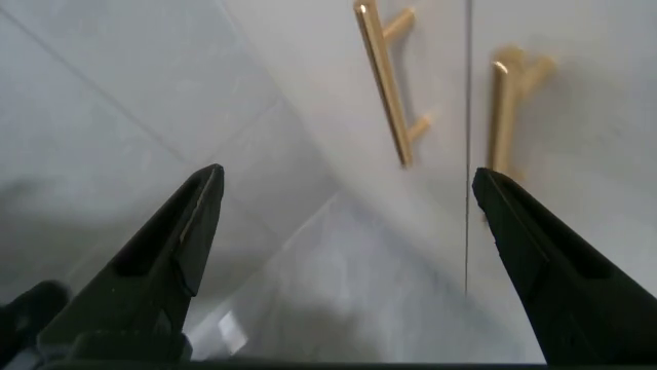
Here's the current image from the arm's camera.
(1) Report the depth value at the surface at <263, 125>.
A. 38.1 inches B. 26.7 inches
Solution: B
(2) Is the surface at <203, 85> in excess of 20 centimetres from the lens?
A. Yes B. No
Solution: A
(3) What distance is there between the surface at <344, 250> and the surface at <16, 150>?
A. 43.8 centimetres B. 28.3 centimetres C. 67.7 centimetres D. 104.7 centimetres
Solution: C
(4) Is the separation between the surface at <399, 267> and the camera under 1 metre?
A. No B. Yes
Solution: B
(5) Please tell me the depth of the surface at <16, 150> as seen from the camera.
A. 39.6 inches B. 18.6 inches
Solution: B
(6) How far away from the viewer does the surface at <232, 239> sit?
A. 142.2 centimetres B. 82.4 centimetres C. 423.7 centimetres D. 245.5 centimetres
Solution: B
